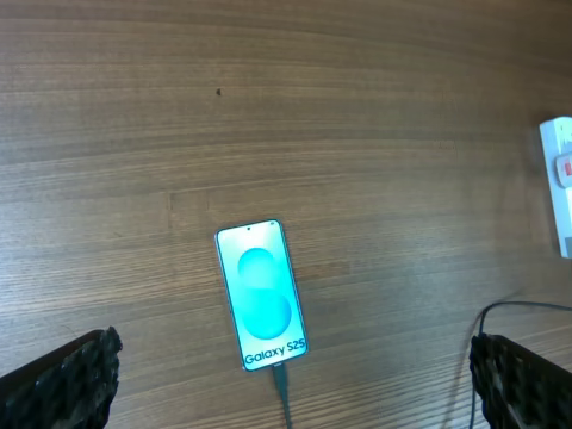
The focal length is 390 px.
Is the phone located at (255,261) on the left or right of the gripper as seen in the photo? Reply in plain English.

Relative to my fingers, the phone is on my left.

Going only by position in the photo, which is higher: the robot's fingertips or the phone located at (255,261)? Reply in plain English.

The phone located at (255,261) is higher in the photo.

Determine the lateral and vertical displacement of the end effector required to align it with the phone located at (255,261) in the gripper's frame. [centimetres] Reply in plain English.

The in-plane displacement from the gripper axis to the phone located at (255,261) amounts to 4.8 centimetres left and 14.6 centimetres down.

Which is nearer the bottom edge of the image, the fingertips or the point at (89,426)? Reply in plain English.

The point at (89,426) is closer to the bottom edge than the fingertips.

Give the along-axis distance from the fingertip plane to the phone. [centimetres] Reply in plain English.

Along the gripper's pointing direction, the phone lies ahead of the fingertips by 26.7 centimetres.

